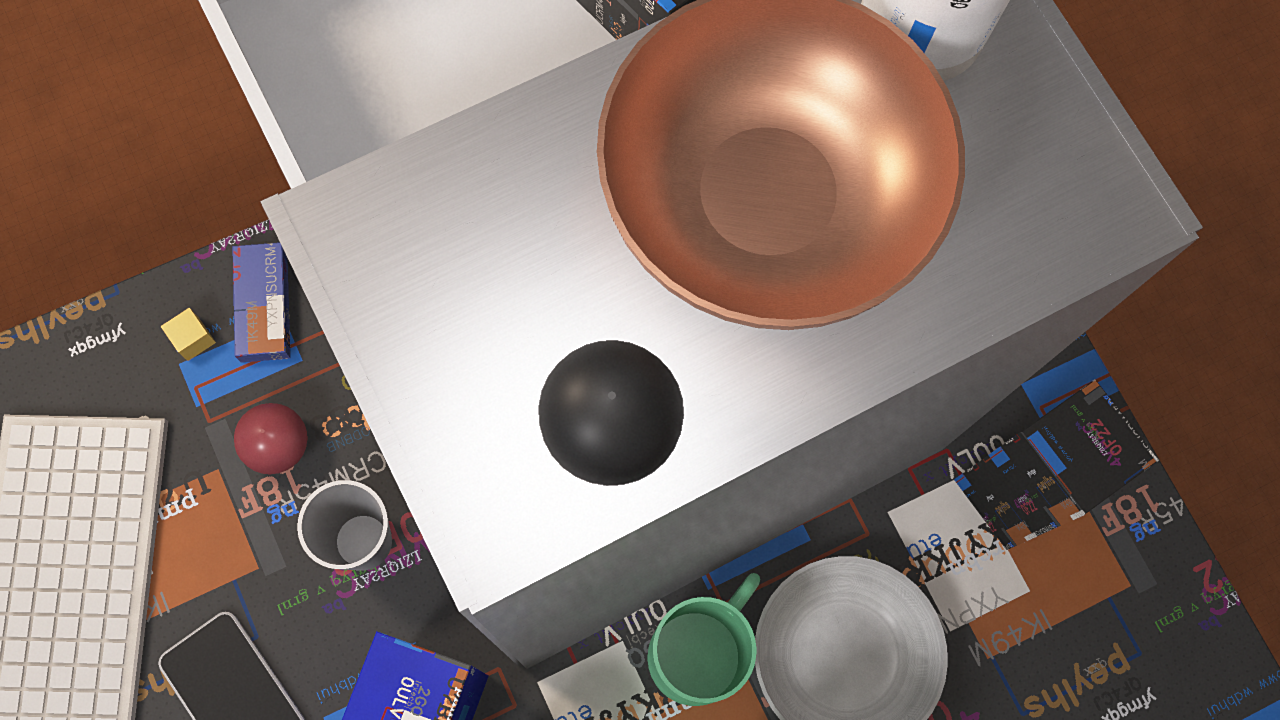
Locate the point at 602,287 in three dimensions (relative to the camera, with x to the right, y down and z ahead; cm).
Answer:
(-1.8, -3.4, 65.0)

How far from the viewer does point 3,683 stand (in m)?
1.068

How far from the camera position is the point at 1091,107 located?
68.2cm

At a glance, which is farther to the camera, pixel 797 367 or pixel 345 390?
pixel 345 390

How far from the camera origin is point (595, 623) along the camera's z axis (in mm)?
1016

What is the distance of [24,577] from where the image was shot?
109.0 cm

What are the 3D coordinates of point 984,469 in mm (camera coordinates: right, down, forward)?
(267, 85, 1074)

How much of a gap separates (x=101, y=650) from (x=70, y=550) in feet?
0.274

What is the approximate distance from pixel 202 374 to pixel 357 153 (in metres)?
0.457

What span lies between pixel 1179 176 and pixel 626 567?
151.7 centimetres

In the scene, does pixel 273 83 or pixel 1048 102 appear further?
pixel 273 83

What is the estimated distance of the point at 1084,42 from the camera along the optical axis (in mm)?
2048

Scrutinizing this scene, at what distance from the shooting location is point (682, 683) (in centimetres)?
109.7

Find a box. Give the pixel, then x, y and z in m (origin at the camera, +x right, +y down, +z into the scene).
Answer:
(261, 302), at (-0.314, -0.048, 1.150)

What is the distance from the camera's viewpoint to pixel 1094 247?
0.663 m

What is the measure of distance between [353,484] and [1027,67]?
0.589 metres

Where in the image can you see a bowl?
(850, 645)

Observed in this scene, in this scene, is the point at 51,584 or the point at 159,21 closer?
the point at 51,584

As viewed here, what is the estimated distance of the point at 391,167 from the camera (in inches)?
26.06
